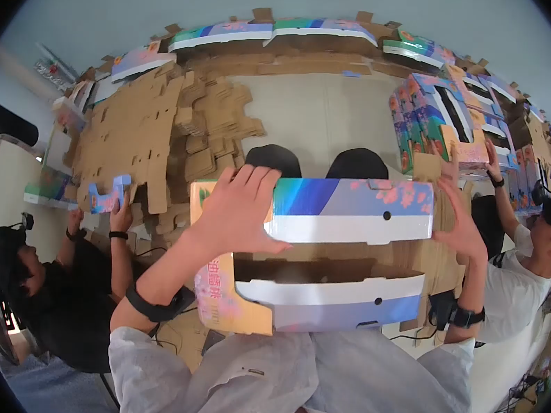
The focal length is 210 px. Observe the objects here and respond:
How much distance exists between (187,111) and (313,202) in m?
0.641

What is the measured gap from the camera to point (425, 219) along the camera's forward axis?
0.286 meters

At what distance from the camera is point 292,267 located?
0.387m

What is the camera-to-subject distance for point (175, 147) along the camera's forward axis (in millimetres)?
732

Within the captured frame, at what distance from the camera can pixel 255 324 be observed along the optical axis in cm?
29.9

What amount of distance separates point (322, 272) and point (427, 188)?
243 mm

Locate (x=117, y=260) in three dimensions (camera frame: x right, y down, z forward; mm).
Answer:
(-508, 174, 532)

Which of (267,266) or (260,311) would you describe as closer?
(260,311)

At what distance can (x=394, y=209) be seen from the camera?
0.290m

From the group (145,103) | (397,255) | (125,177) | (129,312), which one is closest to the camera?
(129,312)

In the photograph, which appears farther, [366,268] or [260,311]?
[366,268]

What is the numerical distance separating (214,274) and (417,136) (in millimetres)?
826

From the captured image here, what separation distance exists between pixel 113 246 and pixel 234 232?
56.7cm

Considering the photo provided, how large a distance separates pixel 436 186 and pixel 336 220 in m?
0.277

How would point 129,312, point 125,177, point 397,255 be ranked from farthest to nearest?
1. point 125,177
2. point 397,255
3. point 129,312

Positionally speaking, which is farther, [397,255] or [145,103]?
[145,103]

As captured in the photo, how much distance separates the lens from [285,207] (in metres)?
0.301

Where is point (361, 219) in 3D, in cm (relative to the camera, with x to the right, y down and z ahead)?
(12.7, 1.9, 29.5)

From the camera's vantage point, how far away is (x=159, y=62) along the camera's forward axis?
740 millimetres

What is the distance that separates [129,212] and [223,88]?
0.655m

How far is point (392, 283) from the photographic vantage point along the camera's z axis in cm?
28.9

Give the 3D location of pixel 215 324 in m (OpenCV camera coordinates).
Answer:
(-0.103, 0.199, 0.311)

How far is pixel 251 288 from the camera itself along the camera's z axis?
0.308 meters
